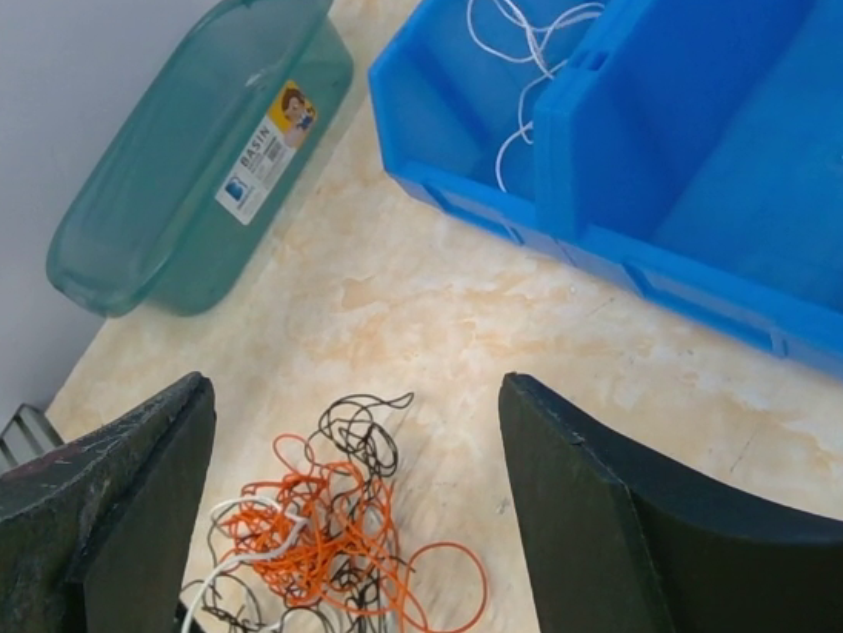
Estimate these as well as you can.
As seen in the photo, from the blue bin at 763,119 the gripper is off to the left.
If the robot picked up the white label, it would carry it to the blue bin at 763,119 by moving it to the right in the frame.
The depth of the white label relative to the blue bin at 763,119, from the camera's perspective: farther.
